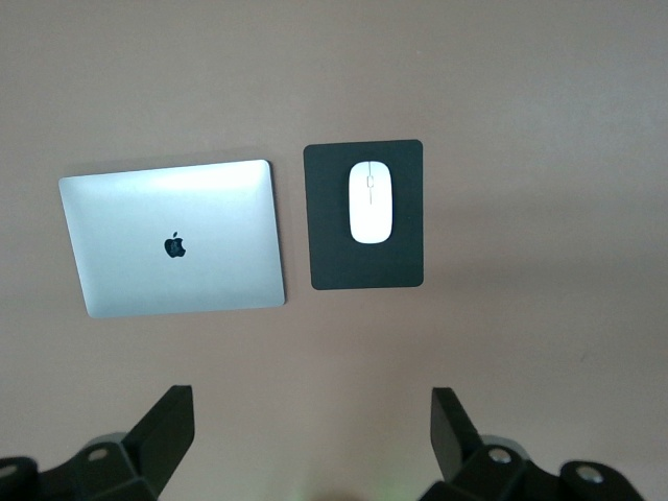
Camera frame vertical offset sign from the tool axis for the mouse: up
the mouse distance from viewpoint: 56.3 cm
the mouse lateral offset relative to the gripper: right: 5.4 cm
